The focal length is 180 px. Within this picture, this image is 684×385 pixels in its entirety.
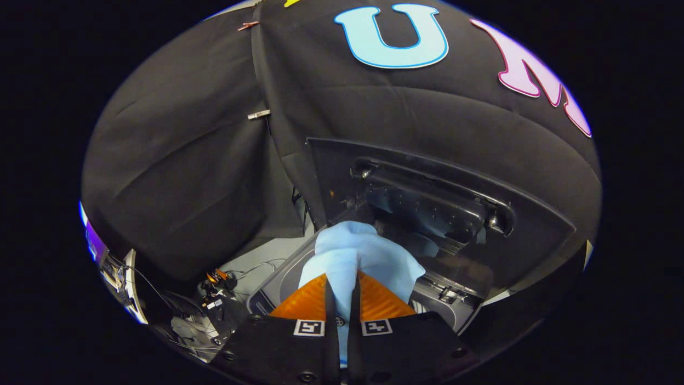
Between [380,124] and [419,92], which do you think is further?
[380,124]

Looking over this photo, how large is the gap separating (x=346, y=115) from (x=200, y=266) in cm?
118.9

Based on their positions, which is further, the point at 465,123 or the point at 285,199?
the point at 285,199

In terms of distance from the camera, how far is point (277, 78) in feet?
1.950

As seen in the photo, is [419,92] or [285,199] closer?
[419,92]

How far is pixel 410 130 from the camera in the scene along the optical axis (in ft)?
1.476

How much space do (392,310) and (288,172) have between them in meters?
0.884

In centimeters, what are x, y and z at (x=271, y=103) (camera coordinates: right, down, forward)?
(-31.9, -46.6, 67.6)

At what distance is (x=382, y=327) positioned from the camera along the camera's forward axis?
57 millimetres

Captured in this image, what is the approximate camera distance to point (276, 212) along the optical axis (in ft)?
3.319

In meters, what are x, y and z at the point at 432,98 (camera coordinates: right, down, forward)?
(0.222, -0.270, 0.348)

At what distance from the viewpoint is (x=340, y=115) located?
576mm

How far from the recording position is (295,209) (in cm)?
102.2

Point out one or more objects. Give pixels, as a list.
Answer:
- open washing machine (274, 294)
- light blue cloth (356, 253)
- washing machine lid (439, 197)

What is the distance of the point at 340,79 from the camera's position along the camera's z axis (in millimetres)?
472

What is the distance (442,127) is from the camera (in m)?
0.380

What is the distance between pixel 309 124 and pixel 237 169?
0.416m

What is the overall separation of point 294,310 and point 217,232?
971 mm
